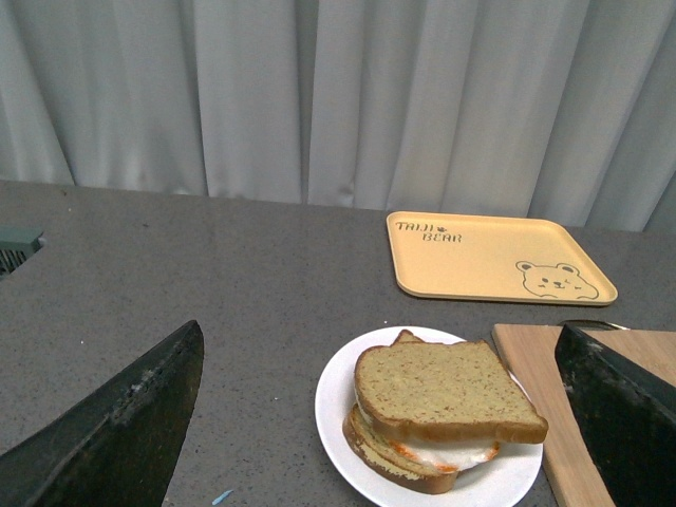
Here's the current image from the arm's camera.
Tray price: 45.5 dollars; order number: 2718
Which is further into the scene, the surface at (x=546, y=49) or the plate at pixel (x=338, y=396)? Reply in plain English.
The more distant is the surface at (x=546, y=49).
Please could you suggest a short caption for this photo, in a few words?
Bread sandwich on a grey table
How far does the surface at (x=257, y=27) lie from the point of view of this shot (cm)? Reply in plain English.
It's 61.3 cm away.
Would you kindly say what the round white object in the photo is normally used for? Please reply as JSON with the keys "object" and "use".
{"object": "plate", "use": "serving food"}
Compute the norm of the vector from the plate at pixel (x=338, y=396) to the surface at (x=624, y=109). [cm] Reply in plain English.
63.0 cm or so.
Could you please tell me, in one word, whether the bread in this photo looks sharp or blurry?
Sharp
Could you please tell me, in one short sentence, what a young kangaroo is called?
A young kangaroo is called a joey.
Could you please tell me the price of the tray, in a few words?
45.5 dollars
